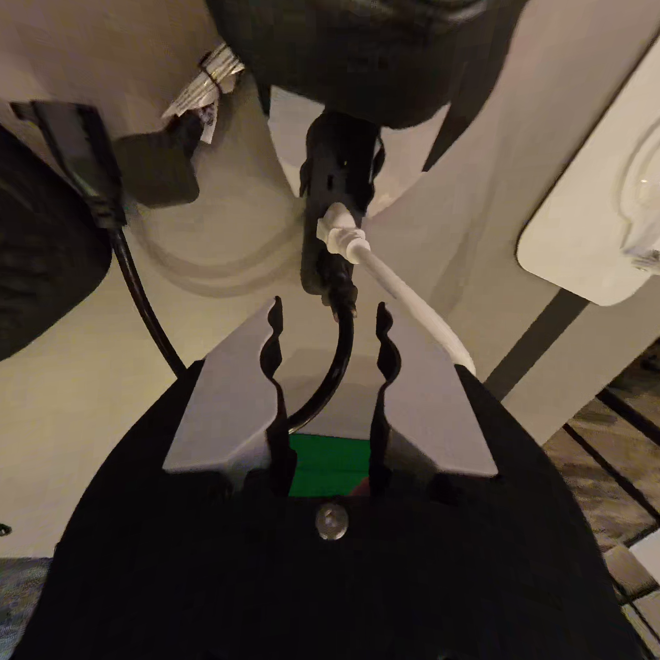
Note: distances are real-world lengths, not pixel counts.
Between the point at (628,232) and the point at (112,232), the distance is 41.3 cm.
Measured point to point, the point at (109,151) and the point at (303,179) are 11.1 cm apart.
The distance from the point at (498,225) to the point at (593,473) is 300.1 cm.
Measured from the camera, the point at (628,232) is 25.0 cm away.
In this image, the depth of the point at (112,232) is roughly 17.2 cm.
Of the point at (109,151) and the point at (469,154), nearest the camera position is the point at (109,151).
The photo places the point at (593,473) at a depth of 218.1 cm.
